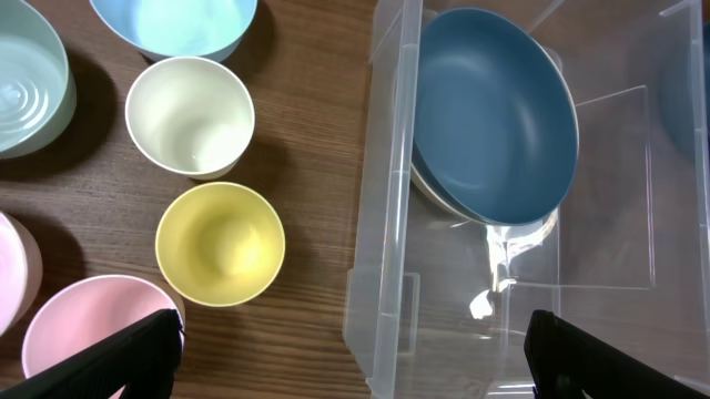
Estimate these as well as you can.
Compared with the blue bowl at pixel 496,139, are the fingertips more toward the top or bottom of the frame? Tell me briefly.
The fingertips are closer to the bottom edge than the blue bowl at pixel 496,139.
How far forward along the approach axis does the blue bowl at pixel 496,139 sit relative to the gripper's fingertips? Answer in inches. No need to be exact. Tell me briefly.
11in forward.
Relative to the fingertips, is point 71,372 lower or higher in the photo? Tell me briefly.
Point 71,372 is lower in the photo.
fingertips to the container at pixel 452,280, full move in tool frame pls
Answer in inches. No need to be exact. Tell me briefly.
Shift 4in to the right, 6in down and 8in forward.
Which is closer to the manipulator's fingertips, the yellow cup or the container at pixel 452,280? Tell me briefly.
It's the yellow cup that's closer.
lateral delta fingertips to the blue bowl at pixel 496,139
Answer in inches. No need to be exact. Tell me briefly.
I'd say 6in to the right.
